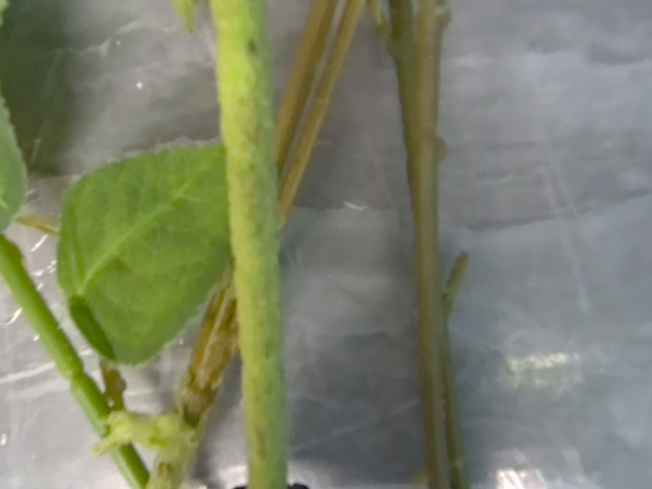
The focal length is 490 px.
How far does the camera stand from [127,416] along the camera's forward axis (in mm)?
95

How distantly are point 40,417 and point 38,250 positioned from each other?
39 millimetres

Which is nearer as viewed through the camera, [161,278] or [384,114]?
[161,278]

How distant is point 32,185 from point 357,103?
77 mm

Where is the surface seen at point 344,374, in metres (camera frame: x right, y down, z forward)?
(0.003, 0.026, 0.107)

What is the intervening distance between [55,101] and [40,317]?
1.80 inches

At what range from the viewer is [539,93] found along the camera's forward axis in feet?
0.317

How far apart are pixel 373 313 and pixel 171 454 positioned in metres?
0.048

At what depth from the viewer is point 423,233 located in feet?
0.327

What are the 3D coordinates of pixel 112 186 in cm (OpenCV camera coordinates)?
(-3.8, -1.0, 8.2)

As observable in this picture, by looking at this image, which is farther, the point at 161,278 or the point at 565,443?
the point at 565,443

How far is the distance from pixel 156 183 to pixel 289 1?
0.153 feet

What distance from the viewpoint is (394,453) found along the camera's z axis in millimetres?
108

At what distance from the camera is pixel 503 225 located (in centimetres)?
10.0

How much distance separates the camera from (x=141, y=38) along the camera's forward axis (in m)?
0.102

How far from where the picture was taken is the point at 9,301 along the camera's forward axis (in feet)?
0.372

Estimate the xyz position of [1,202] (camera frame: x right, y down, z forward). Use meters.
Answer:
(-0.066, -0.008, 0.093)

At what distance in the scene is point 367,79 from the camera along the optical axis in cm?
9.9

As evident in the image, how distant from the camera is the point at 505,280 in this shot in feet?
0.333
